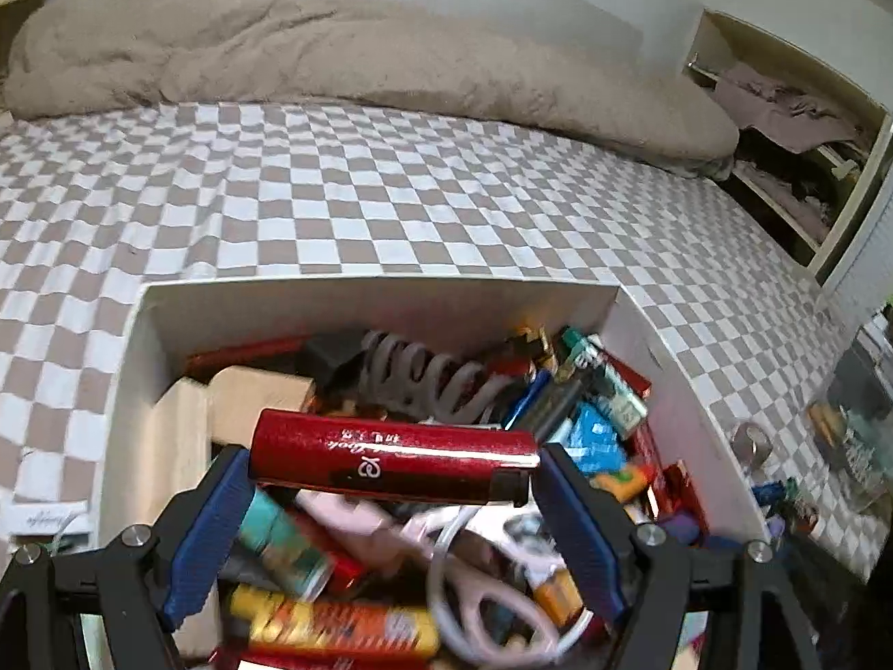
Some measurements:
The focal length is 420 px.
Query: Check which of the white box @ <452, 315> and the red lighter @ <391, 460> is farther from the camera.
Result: white box
